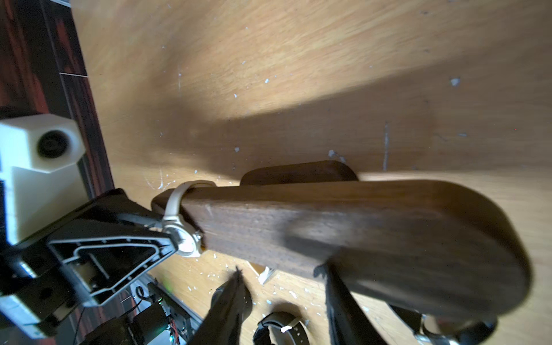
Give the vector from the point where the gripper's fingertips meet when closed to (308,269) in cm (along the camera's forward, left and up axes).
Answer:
(0.4, -1.5, 0.3)

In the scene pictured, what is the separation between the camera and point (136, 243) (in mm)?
145

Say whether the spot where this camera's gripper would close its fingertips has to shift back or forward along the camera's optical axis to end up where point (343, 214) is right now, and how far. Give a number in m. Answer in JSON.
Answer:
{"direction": "back", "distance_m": 0.022}

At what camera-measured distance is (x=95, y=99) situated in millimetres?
509

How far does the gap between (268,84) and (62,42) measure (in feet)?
2.349

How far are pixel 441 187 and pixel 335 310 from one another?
0.177 ft

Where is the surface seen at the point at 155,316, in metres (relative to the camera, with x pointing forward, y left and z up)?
(0.431, 0.279, -0.303)

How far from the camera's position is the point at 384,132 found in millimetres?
137

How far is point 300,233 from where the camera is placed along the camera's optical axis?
9.0cm

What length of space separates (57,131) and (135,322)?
1.479ft

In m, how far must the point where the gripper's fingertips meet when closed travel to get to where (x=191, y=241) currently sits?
0.088

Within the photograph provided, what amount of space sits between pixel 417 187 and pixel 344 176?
9.1 cm

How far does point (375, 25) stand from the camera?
12.8cm

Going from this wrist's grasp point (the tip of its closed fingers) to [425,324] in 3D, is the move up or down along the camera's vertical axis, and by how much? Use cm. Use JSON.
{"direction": "down", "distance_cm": 4.2}

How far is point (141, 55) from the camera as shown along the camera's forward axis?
32.2cm

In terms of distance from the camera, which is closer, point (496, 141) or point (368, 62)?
point (496, 141)

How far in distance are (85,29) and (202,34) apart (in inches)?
18.16

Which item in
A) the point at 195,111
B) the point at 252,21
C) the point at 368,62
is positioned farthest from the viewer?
the point at 195,111

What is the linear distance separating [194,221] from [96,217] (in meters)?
0.087

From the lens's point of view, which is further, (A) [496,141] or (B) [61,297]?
(B) [61,297]

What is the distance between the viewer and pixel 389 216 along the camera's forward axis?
2.52 inches

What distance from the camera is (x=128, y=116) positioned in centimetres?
40.3

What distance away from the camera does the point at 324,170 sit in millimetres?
167

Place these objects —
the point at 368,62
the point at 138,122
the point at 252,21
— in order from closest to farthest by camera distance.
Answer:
the point at 368,62 → the point at 252,21 → the point at 138,122

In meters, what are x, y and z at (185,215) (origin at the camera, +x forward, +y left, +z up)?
(0.153, 0.075, -0.033)

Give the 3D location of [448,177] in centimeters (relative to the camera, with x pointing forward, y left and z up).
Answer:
(12.2, -10.6, -0.4)
